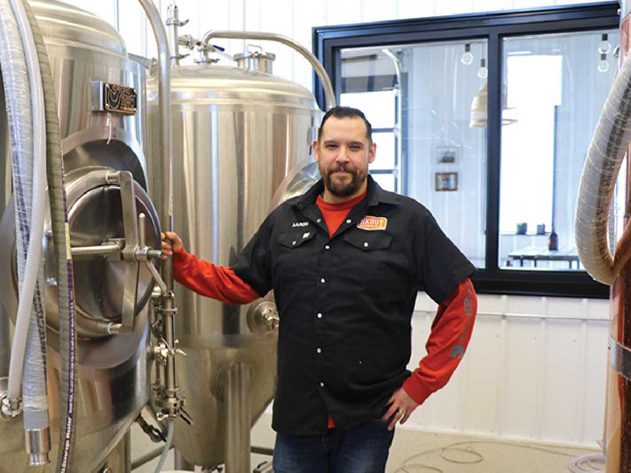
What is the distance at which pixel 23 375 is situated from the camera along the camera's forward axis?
1.21 meters

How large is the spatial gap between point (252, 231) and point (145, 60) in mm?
661

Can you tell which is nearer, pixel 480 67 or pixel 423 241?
pixel 423 241

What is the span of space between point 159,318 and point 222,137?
2.16 ft

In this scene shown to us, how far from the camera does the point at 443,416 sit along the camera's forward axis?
152 inches

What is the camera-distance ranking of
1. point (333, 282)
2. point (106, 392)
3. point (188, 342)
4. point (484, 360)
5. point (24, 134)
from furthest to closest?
point (484, 360)
point (188, 342)
point (333, 282)
point (106, 392)
point (24, 134)

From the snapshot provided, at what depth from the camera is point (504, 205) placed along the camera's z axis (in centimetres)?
406

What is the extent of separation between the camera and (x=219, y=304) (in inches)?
88.5

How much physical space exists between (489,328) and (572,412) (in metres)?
0.58

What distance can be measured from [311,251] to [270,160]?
0.49 meters

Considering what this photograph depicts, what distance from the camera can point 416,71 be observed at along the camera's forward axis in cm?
418

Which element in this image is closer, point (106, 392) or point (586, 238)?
point (586, 238)

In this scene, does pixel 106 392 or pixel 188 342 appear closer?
pixel 106 392

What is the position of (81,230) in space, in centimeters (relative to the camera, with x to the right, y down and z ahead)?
(-46, -1, 140)

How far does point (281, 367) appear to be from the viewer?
194 centimetres

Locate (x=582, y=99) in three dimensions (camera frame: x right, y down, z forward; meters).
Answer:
(1.47, -0.76, 3.95)

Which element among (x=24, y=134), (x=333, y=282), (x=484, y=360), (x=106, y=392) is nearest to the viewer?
(x=24, y=134)

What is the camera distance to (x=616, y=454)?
126cm

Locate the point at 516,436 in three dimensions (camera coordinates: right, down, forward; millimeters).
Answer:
(1043, 1039, 3716)

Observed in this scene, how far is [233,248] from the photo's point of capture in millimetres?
2245

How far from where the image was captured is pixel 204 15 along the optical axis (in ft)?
13.2

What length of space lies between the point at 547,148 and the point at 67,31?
3170 millimetres

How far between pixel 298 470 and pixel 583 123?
2.83 meters
